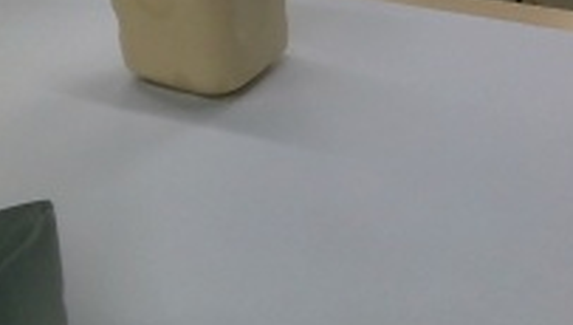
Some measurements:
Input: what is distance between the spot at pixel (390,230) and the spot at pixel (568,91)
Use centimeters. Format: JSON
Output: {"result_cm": 16.4}
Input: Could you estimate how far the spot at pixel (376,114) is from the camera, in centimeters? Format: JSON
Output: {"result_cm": 33.0}
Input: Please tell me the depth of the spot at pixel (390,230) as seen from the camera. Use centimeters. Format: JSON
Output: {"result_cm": 25.1}
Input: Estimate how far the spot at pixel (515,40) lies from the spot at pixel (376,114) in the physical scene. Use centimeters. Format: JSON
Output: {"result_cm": 13.7}
